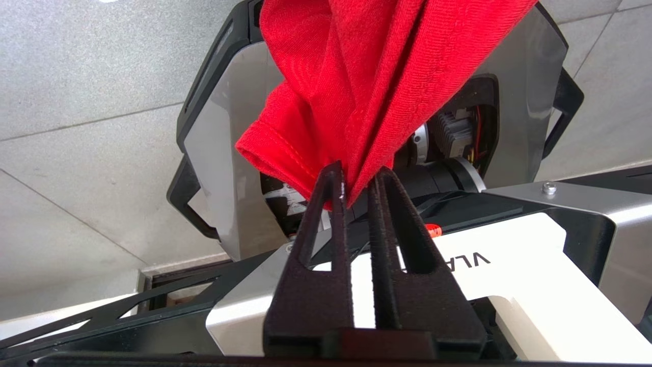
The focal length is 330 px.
**Question:** how much behind the spot at pixel (526, 198) is the spot at pixel (175, 72)
**Answer:** 27.2 cm

**Question:** how much behind the spot at pixel (507, 311) is the spot at pixel (491, 79)
**Answer:** 13.2 cm

**Question:** how much behind the spot at pixel (478, 275) is the spot at pixel (57, 129)
**Answer:** 34.4 cm

**Question:** So how far away from us is the spot at pixel (66, 248) in this picture?
**Answer:** 85.2 cm

**Question:** What's the distance between the spot at pixel (478, 275) and the spot at pixel (526, 198)?
**Answer:** 9.5 cm

